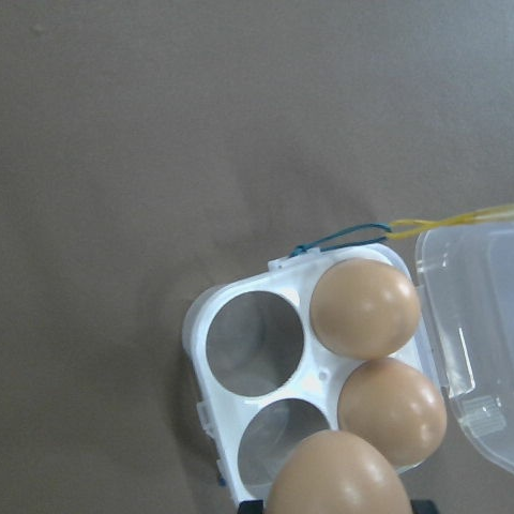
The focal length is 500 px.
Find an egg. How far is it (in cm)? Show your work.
Position in the image: (364, 310)
Edge pixels: (312, 298), (418, 320)
Size in the image = sqrt((418 - 312)**2 + (320 - 298)**2) = 108 px
Real size ~ 4.5 cm
Depth = focal length * real size / size in the image = 500 * 4.5 / 108 = 20.8 cm
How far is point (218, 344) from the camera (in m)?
0.23
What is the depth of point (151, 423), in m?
0.22
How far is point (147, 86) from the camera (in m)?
0.22
